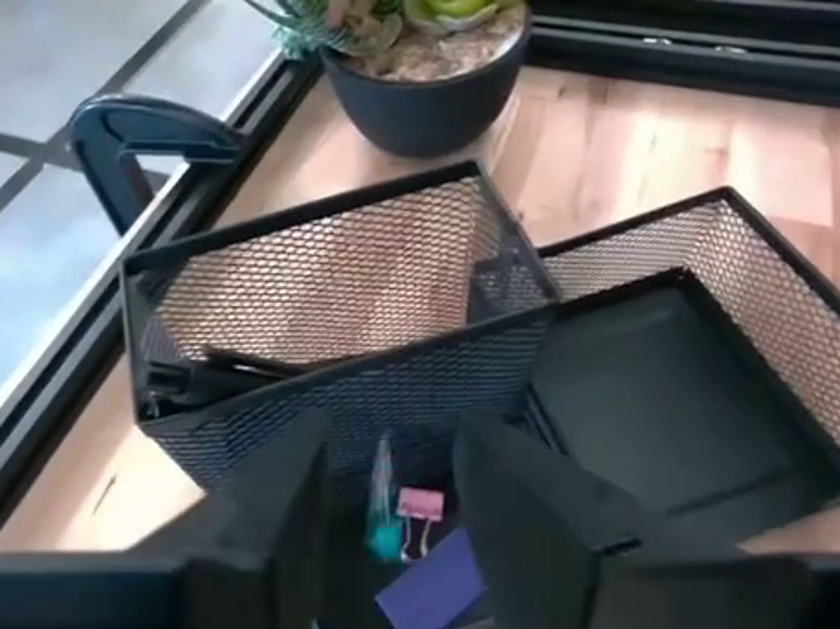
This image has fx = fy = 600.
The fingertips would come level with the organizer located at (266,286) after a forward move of 0.078 m.
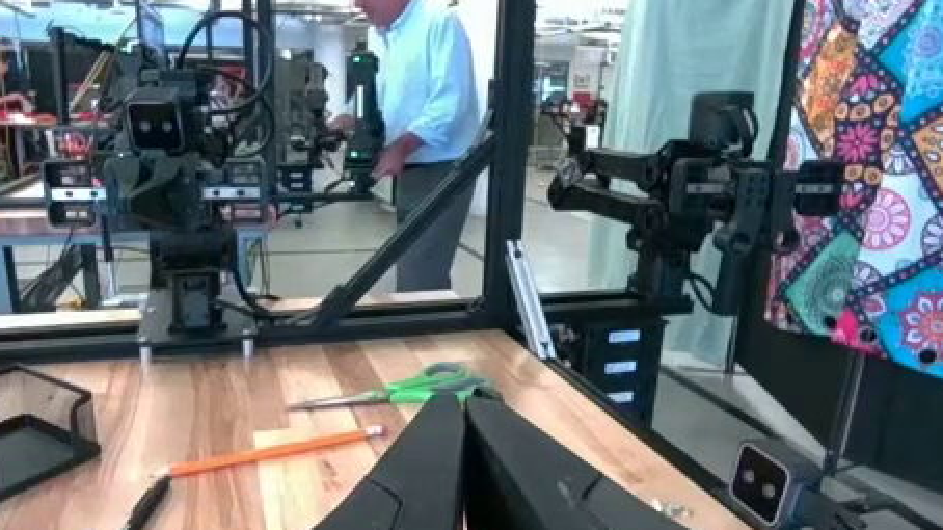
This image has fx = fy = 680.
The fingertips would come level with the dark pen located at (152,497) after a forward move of 0.287 m.
